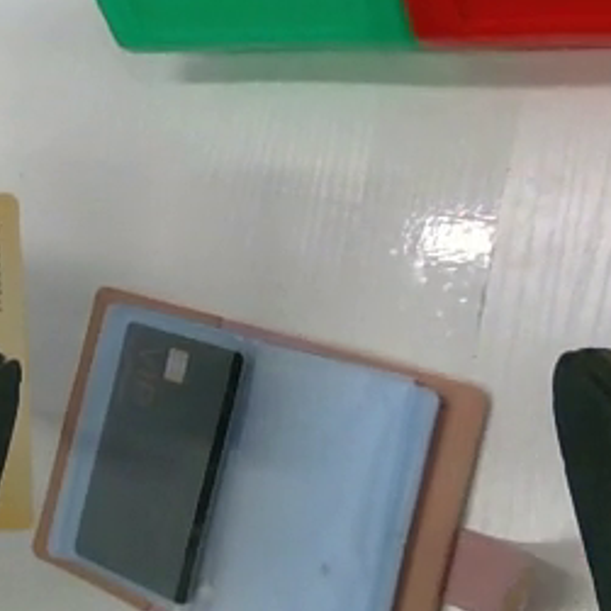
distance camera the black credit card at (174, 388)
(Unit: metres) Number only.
0.329
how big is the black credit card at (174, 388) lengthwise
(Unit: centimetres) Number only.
8.3
